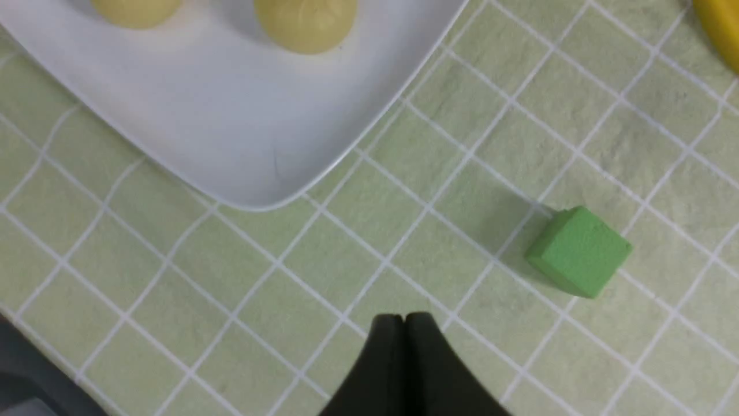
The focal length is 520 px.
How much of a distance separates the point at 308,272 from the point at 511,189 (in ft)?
0.42

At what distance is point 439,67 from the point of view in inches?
12.34

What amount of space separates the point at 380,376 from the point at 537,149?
0.817 ft

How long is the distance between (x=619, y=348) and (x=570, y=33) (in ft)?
0.61

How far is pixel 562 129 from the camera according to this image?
0.31 metres

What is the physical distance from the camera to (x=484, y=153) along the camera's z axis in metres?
0.31

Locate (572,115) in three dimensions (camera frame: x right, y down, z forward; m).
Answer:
(0.113, -0.061, 0.310)

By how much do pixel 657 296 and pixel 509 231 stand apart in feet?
0.30

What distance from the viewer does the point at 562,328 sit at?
0.30 metres

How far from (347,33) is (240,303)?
0.547ft

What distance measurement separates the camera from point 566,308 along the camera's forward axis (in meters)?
0.30

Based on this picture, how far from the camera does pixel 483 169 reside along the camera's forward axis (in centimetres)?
30.8

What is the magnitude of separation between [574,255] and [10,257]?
315 mm

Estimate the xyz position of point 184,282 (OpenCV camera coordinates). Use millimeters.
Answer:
(-112, 37, 302)

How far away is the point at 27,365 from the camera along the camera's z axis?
0.984ft

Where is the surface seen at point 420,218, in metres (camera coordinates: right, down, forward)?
(0.023, 0.000, 0.305)

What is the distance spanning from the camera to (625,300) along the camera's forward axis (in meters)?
0.30

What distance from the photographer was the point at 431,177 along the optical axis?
1.008ft
